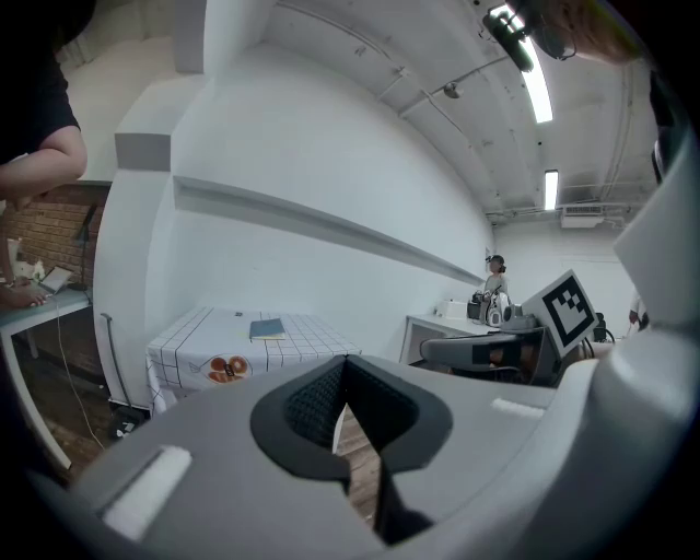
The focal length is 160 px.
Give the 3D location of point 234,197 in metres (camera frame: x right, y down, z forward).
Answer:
(-0.707, -0.501, 0.838)

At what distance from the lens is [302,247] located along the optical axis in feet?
3.617

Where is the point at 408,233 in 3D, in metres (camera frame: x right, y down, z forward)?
(0.551, -0.420, 1.462)

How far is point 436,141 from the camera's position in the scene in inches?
67.78

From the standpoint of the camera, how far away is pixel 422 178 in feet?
5.269

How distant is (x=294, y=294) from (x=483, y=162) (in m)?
3.165

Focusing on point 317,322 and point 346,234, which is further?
point 346,234

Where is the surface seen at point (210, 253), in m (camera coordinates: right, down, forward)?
(-0.819, -0.149, 0.802)

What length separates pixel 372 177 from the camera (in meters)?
1.216

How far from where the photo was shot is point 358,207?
115.0 cm

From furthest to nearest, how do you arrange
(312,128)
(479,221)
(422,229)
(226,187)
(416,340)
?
(479,221), (416,340), (422,229), (312,128), (226,187)

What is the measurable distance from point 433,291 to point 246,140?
2355 mm

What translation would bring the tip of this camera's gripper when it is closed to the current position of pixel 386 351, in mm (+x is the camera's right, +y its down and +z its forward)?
(381, 713, 1510)

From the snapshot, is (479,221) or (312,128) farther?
(479,221)

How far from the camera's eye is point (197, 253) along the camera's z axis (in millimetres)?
760

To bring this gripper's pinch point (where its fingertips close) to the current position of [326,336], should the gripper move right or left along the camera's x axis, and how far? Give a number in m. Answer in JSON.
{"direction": "left", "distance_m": 0.123}

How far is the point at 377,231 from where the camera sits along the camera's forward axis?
125.9 centimetres

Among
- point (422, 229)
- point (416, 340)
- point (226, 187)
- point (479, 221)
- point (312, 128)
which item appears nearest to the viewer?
point (226, 187)

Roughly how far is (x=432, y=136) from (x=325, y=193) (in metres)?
1.952

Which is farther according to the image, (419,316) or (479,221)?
(479,221)

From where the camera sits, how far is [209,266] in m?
0.804

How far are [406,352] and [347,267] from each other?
120.2 centimetres

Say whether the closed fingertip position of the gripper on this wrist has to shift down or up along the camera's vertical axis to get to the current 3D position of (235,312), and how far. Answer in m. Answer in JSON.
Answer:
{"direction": "down", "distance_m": 0.149}

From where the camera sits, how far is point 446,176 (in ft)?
6.404

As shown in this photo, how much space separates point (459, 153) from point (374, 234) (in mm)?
2072

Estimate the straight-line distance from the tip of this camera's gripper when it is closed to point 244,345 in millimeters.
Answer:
608

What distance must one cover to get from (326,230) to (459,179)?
103.46 inches
